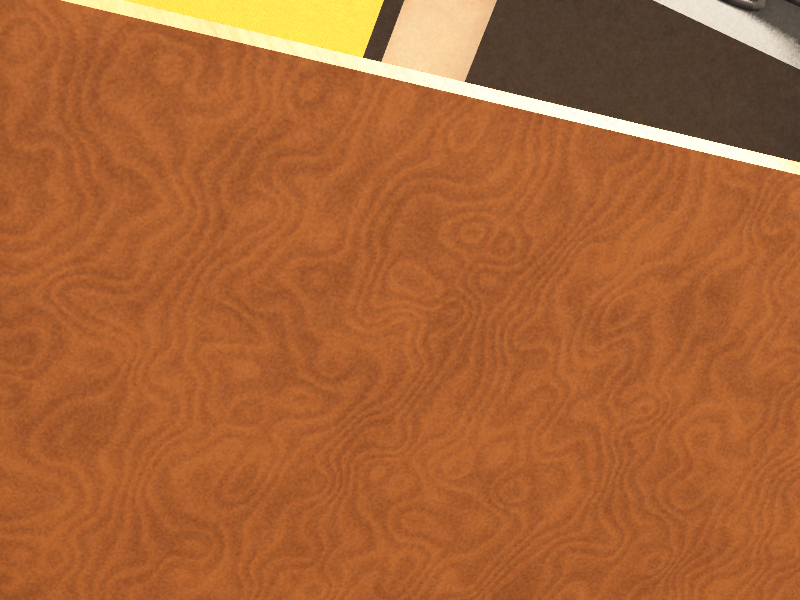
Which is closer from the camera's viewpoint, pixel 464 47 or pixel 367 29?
pixel 464 47

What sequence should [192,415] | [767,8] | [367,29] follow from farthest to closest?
1. [367,29]
2. [767,8]
3. [192,415]

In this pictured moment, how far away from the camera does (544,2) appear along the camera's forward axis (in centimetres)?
106.2

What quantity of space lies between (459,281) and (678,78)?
205mm

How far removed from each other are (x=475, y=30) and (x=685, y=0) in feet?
0.422

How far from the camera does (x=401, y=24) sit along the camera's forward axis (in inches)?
43.97

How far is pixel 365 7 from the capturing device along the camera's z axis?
19.638ft

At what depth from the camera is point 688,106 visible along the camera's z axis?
3.429 feet

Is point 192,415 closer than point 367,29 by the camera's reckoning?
Yes

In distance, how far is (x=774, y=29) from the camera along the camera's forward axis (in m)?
1.084

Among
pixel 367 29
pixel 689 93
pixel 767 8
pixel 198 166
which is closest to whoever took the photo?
pixel 198 166

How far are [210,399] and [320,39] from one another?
4665 millimetres

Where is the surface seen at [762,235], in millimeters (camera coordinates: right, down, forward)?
(199, -35, 982)

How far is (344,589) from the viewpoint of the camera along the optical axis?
1.028m

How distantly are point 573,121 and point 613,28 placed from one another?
0.161m

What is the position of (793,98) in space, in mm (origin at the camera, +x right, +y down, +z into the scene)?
(225, -115, 1020)

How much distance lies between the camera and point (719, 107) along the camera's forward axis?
3.407ft

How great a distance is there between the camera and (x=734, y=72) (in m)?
1.029

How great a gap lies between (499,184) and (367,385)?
0.433ft

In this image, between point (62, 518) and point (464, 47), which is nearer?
point (62, 518)

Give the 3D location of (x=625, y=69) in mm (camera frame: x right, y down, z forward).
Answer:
(133, -136, 1054)

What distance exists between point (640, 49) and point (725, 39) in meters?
0.051

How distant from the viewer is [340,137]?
875mm
